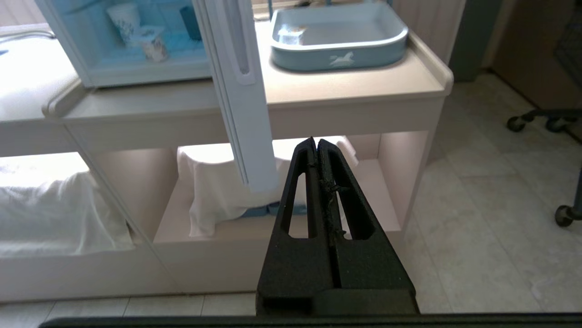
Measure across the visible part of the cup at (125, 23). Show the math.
Real size ≈ 6.2 cm
Edges: (117, 29), (139, 16)
Size in pixels = √((139 - 117)² + (29 - 16)²) = 26 px
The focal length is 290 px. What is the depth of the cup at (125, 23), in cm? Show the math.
Depth = focal length × real size / size in pixels = 290 × 6.2 / 26 = 69.2 cm
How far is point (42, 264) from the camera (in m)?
1.036
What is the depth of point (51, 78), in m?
0.797
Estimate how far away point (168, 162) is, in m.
1.102
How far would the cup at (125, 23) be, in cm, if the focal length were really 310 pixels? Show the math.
Depth = focal length × real size / size in pixels = 310 × 6.2 / 26 = 73.9 cm
